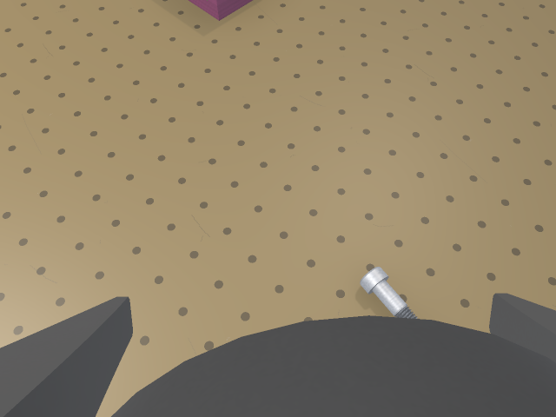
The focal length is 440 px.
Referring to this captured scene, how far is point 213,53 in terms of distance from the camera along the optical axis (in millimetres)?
371

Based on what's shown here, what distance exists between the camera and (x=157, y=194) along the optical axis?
298 millimetres

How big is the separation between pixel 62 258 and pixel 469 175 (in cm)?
27.2

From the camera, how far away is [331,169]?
30.9 centimetres

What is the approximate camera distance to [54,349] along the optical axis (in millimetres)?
97

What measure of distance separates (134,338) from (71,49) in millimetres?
257

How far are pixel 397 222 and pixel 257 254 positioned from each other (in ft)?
0.304

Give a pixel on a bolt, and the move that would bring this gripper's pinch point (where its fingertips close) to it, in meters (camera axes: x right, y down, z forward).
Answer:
(386,293), offset (0.051, 0.016, 0.116)

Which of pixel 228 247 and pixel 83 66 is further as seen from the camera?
pixel 83 66

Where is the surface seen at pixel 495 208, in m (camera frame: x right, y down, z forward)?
(0.143, 0.000, 0.292)

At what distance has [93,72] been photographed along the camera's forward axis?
1.176 feet

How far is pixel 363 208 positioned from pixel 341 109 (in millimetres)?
88

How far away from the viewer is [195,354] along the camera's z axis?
24.4 centimetres

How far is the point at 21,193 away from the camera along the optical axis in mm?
298

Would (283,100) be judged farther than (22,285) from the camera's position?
Yes

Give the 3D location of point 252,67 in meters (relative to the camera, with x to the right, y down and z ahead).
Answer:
(-0.021, -0.115, 0.362)

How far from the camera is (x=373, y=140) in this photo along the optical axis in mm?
322

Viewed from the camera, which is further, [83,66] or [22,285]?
[83,66]
